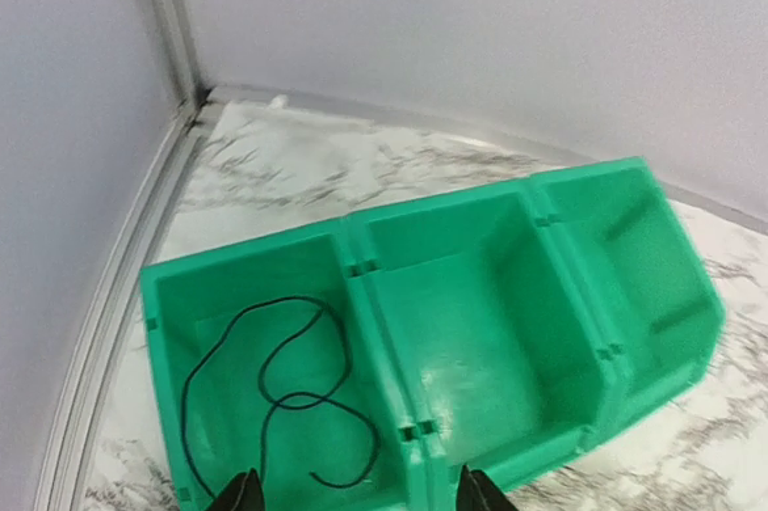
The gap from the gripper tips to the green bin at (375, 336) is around 12.8cm.
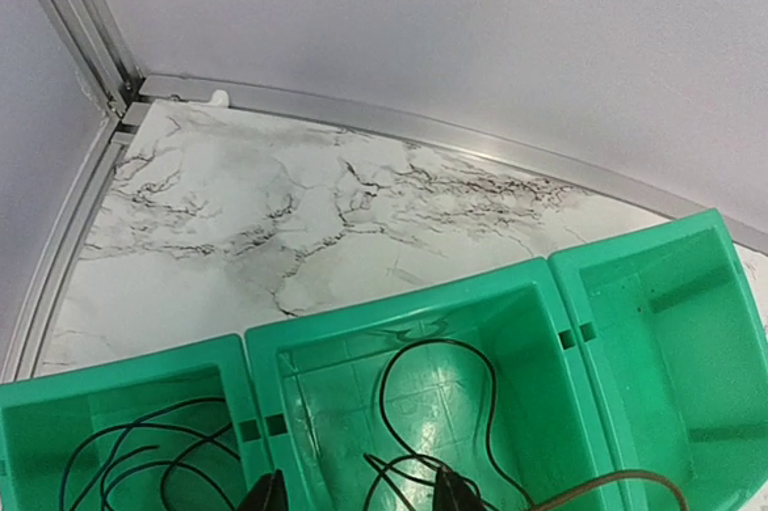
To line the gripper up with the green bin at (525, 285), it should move 6.4cm to the right and 1.2cm up.
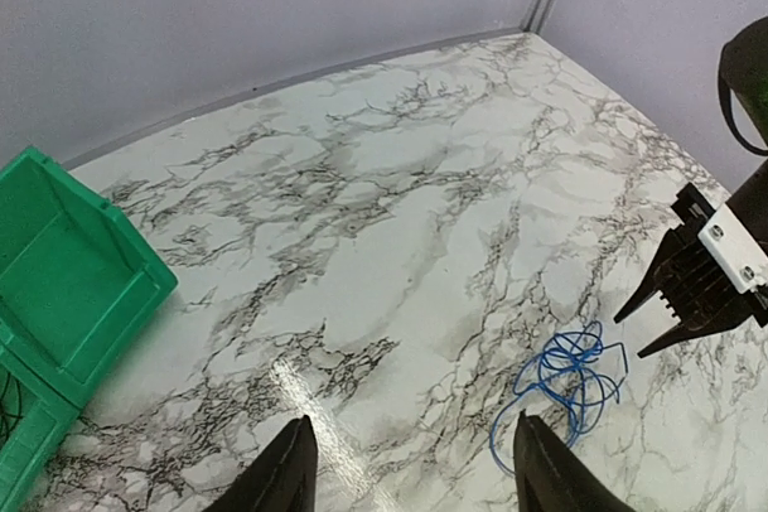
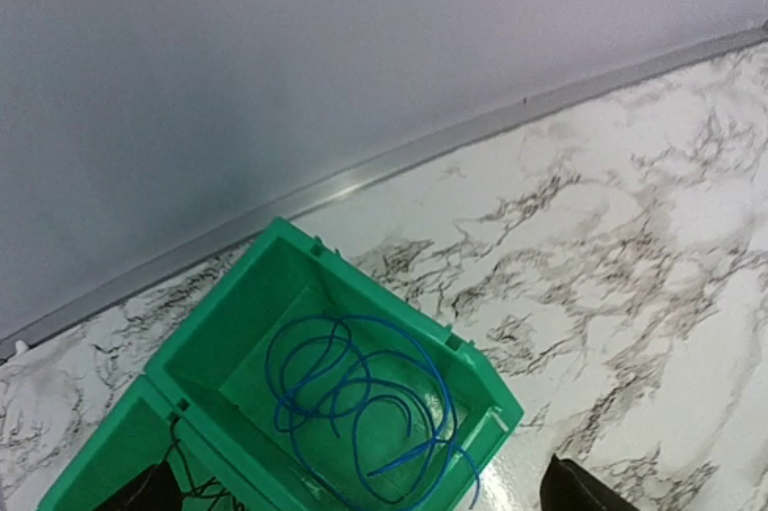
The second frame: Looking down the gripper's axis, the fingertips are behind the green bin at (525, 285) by 8.3cm.
